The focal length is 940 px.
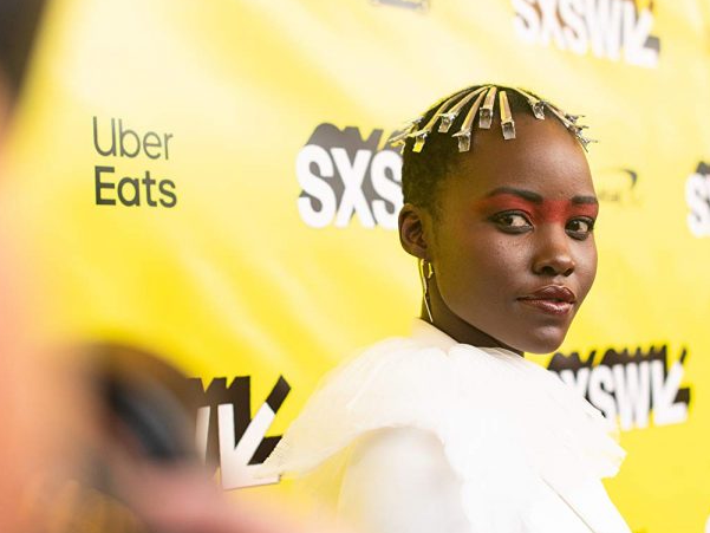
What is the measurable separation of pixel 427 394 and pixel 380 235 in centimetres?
58

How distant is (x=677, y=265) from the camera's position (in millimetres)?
1649

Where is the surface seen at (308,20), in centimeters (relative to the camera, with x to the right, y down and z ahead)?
(-6, -32, 121)

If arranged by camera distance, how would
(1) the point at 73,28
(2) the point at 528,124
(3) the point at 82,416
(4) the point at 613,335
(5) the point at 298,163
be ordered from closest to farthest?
1. (3) the point at 82,416
2. (2) the point at 528,124
3. (1) the point at 73,28
4. (5) the point at 298,163
5. (4) the point at 613,335

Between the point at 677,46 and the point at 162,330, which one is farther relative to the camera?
the point at 677,46

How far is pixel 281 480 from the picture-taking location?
1128 mm

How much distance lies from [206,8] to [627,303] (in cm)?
86

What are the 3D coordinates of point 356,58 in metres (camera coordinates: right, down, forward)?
(0.00, -0.28, 1.25)

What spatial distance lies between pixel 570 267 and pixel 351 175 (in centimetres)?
48

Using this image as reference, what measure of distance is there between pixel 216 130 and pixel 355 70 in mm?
232

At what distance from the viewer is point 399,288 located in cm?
129

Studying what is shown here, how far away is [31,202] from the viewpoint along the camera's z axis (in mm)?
210

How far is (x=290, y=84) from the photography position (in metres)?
1.19

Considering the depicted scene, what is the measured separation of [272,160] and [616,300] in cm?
68

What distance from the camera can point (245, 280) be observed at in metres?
1.14

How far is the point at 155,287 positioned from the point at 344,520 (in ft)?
1.65

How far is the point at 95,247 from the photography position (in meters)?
1.03

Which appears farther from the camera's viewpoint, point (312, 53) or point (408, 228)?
point (312, 53)

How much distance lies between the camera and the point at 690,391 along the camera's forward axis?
1676mm

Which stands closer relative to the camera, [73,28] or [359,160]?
[73,28]

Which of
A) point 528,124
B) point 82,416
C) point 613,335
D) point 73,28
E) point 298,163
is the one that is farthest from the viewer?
point 613,335

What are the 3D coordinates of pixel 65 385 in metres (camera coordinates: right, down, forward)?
(-0.06, 0.03, 0.20)

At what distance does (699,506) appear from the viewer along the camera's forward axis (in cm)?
167
